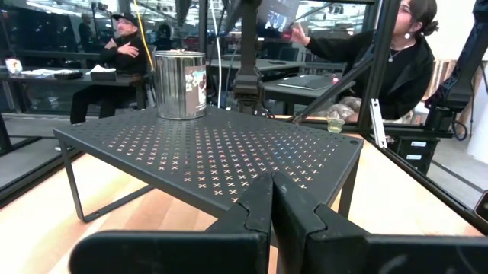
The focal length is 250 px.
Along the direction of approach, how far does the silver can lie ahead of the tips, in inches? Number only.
9.9

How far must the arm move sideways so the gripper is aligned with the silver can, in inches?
4.0 left

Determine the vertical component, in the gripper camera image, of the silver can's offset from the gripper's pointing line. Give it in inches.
1.3 up

